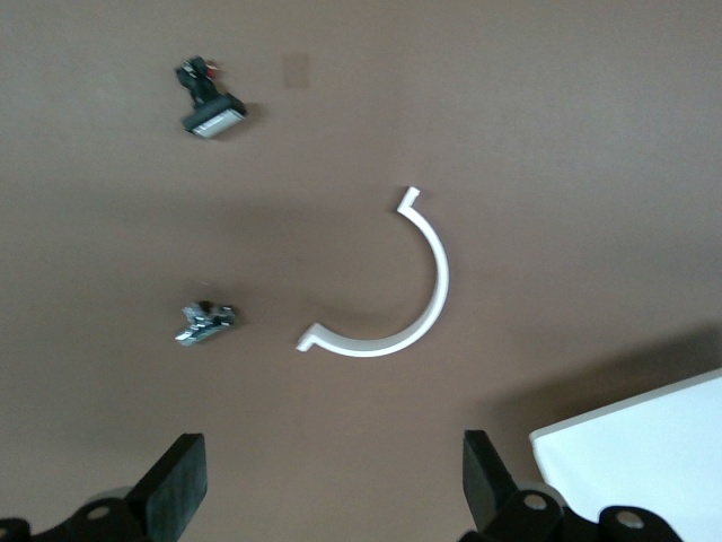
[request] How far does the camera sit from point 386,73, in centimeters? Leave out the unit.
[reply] 38.6
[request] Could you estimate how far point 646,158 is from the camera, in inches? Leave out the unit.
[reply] 15.4
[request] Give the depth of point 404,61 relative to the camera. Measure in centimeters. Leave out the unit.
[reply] 38.2
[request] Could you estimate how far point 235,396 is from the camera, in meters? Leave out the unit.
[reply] 0.475
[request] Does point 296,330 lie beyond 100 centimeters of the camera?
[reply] No
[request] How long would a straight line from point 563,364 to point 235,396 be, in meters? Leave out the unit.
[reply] 0.348
